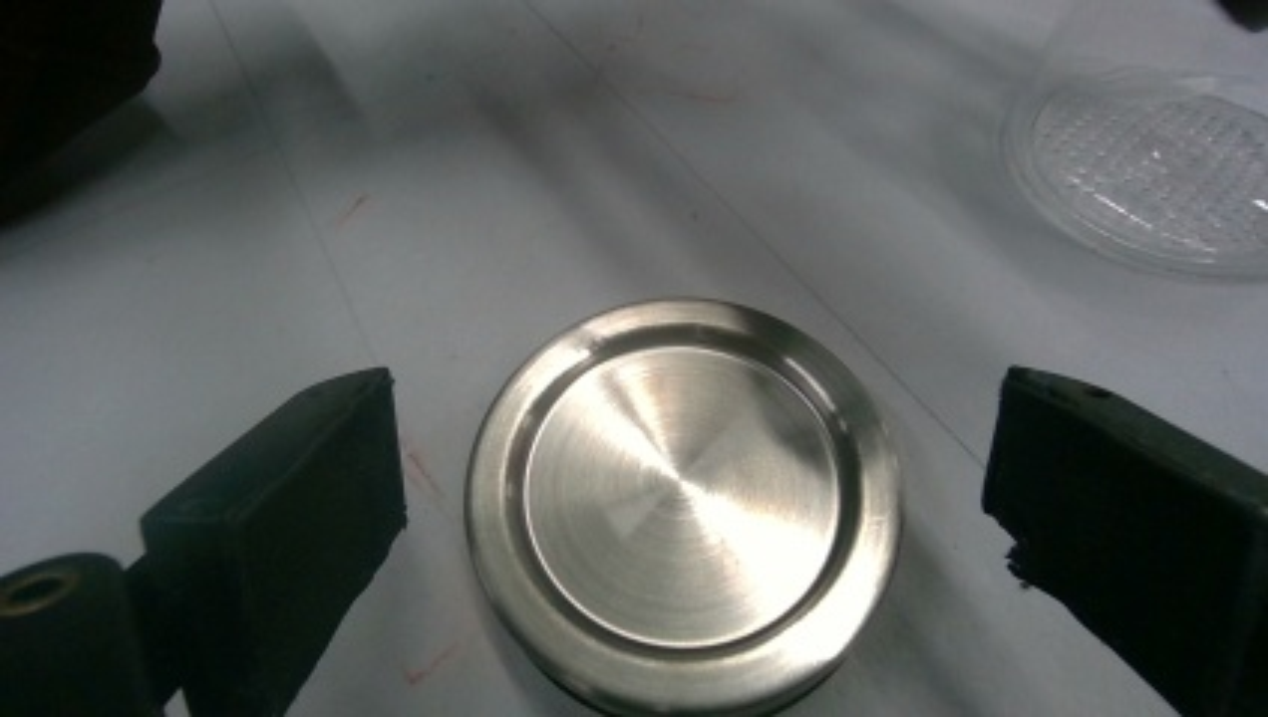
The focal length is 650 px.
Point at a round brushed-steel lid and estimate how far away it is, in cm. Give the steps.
Pixel: (683, 482)
Endpoints: (468, 506), (895, 506)
Apparent size = 895 − 468 = 427 px
Actual size ≈ 6.9 cm
Depth = focal length × actual size / apparent size = 650 × 6.9 / 427 = 10.5 cm
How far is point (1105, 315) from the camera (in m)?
0.138
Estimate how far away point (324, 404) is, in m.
0.077
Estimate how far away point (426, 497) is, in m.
0.128
